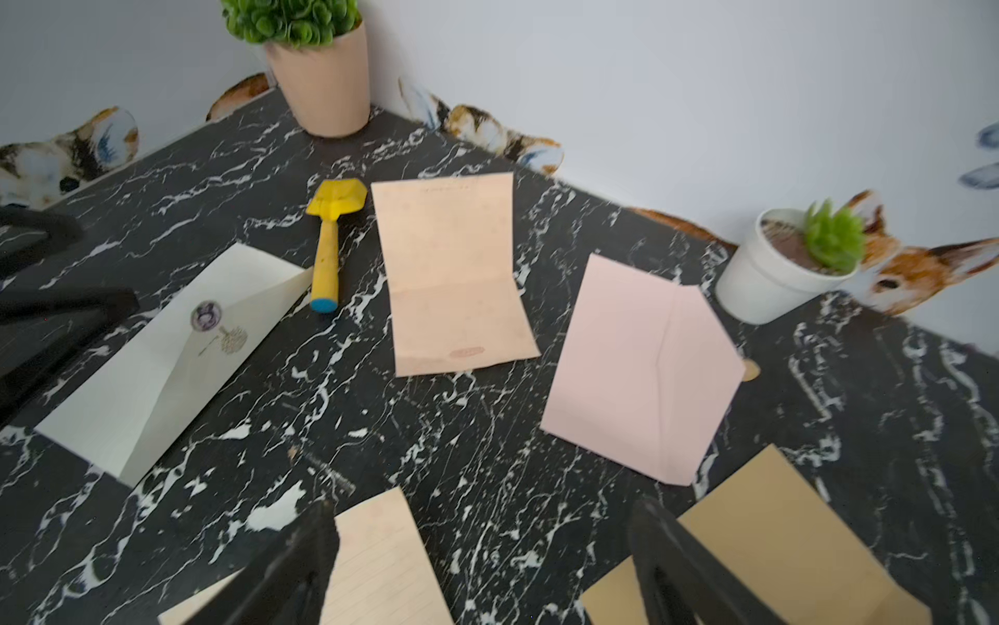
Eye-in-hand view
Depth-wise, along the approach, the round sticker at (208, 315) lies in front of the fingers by 0.19 metres.
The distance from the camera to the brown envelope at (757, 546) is 0.27 metres.
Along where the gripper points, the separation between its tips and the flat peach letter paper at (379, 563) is 0.07 metres.
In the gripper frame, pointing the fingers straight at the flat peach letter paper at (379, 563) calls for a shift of 0.07 metres left and 0.13 metres down.
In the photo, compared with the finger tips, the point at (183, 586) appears lower.
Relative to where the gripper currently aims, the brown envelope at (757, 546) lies 0.21 metres right and 0.18 metres down.
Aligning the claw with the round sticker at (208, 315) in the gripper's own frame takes 0.23 metres left and 0.04 metres down.
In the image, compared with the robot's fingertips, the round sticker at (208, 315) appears higher.
